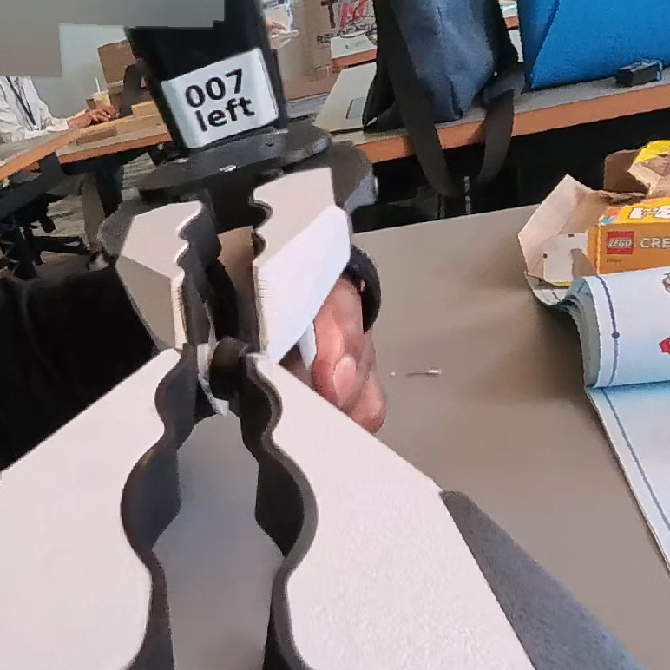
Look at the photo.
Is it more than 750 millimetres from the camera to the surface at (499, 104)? yes
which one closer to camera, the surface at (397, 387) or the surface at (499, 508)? surface at (499, 508)
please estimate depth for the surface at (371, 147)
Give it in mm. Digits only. 1147
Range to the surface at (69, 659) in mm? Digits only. 65
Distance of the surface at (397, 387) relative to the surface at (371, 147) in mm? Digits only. 784
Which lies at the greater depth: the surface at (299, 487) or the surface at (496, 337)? surface at (496, 337)
